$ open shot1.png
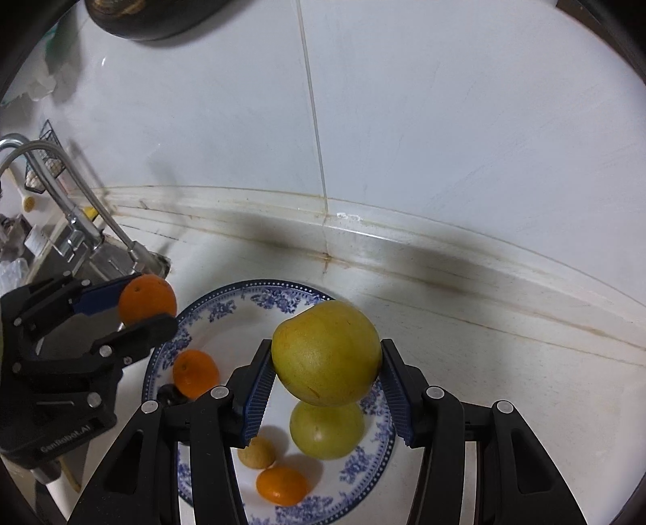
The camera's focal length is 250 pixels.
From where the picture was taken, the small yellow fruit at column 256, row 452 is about 0.130 metres away.
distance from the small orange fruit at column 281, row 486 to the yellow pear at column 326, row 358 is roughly 0.104 metres
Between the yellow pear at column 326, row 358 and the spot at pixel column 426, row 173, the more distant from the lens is the spot at pixel column 426, row 173.
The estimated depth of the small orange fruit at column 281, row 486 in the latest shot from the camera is 0.112 metres.
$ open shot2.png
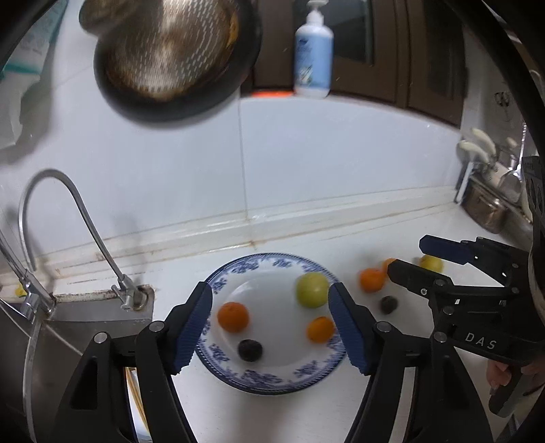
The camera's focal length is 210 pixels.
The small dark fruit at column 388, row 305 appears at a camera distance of 0.238 metres.
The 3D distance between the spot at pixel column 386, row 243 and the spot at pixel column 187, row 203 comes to 0.367 metres.
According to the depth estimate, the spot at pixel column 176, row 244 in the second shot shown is 0.332 metres from the camera.
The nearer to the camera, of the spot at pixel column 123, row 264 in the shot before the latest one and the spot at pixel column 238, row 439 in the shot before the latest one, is the spot at pixel column 238, row 439 in the shot before the latest one.
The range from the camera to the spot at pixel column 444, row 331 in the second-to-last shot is 0.187 metres.
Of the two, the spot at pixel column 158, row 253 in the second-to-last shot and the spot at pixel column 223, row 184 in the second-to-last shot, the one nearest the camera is the spot at pixel column 223, row 184 in the second-to-last shot.
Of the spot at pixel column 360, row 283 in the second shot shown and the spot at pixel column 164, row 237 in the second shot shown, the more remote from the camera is the spot at pixel column 164, row 237 in the second shot shown.
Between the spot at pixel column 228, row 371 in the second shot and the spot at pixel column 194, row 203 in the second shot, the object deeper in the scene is the spot at pixel column 194, row 203 in the second shot.
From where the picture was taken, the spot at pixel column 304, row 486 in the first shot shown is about 0.117 metres away.
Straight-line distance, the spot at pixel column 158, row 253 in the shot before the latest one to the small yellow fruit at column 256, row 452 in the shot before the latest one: 0.275 metres.
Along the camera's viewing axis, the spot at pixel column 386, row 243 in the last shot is 0.364 metres out.
